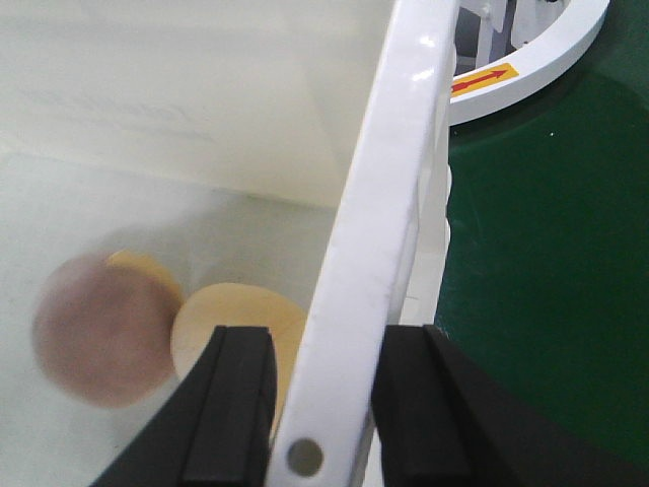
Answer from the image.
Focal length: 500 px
The distance between the lens and the red arrow label at pixel column 487, row 75 is 45.6cm.
Looking through the camera, point column 43, row 309 is about 26.9cm away.
Judging by eye, point column 546, row 221 is 42.4cm from the camera.
The estimated depth of point column 520, row 435 from the camera is 6.9cm.
Measured in 3D, the distance from point column 43, row 309 to point column 90, row 143 is 14.4cm.
The estimated distance from the red arrow label at pixel column 487, row 75 to point column 546, row 221 is 14.1cm.
Point column 413, row 44 appears at a camera distance of 11.5cm.
From the camera's viewpoint, the farther of point column 597, row 320 and point column 302, row 68 is point column 597, row 320.
